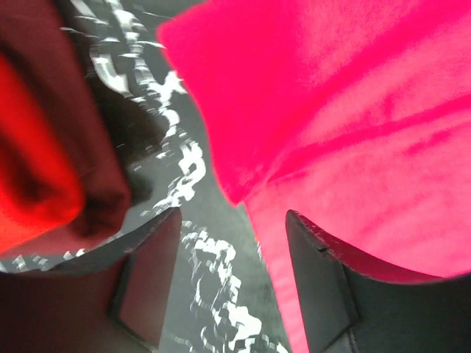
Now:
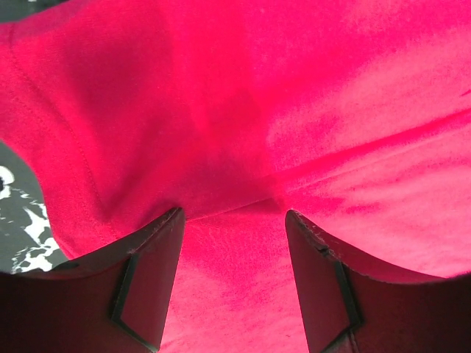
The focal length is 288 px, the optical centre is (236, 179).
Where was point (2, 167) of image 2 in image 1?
[172, 111]
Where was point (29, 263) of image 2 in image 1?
[179, 190]
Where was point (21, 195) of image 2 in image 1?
[180, 134]
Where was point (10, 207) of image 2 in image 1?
[173, 143]
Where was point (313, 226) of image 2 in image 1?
on the gripper
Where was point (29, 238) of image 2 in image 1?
[181, 169]
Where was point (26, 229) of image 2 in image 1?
[180, 162]
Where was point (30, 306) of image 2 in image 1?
on the gripper
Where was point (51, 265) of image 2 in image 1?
[193, 193]
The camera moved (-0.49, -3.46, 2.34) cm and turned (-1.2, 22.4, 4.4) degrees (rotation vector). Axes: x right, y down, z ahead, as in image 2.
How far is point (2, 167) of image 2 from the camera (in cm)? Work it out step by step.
In image 1: (172, 111)
Lens distortion: small
With the camera's turn undone = (172, 111) rotated by (1.2, -22.4, -4.4) degrees = (27, 102)
Shift in y = 102 - 167 = -65 px
Pixels from centre = 102 - 179 = -77 px
Depth = (focal length × move down - pixels from centre × move ahead) / shift = (288 × (-3.46) - (-77) × 2.34) / (-65) = (-996.48 - (-180.18)) / (-65) = -816.3 / (-65) = 12.6 cm
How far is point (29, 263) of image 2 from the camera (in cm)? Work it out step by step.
In image 1: (179, 190)
Lens distortion: small
With the camera's turn undone = (179, 190) rotated by (1.2, -22.4, -4.4) degrees = (46, 195)
Shift in y = 195 - 263 = -68 px
Pixels from centre = 195 - 179 = 16 px
Depth = (focal length × move down - pixels from centre × move ahead) / shift = (288 × (-3.46) - 16 × 2.34) / (-68) = (-996.48 - 37.44) / (-68) = -1033.92 / (-68) = 15.2 cm
